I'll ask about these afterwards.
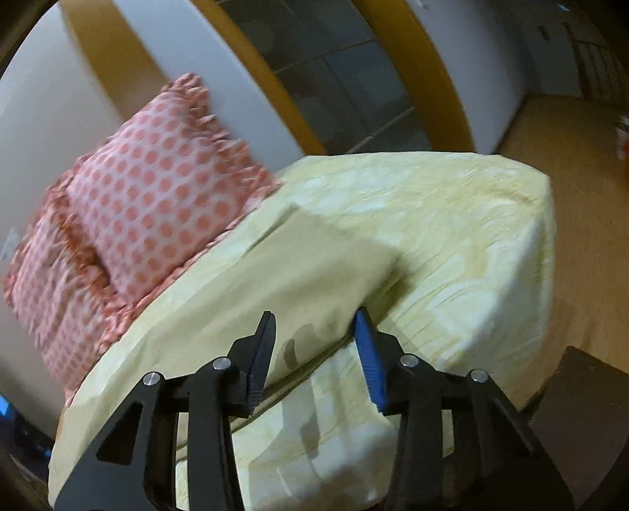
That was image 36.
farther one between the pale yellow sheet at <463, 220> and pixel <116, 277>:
Pixel <116, 277>.
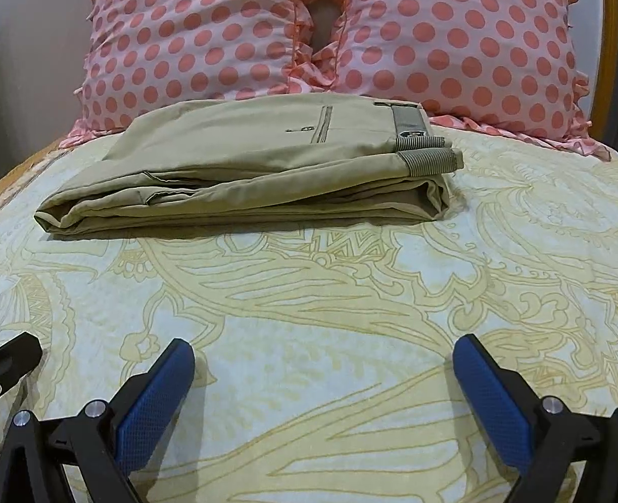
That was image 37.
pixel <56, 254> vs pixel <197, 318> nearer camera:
Pixel <197, 318>.
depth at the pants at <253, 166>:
18 cm.
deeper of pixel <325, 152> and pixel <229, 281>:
Pixel <325, 152>.
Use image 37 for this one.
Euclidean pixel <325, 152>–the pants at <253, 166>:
5 cm.
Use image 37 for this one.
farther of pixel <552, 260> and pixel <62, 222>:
Pixel <62, 222>.
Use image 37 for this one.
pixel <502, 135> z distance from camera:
34 cm.
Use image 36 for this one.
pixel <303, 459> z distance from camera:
8 cm.
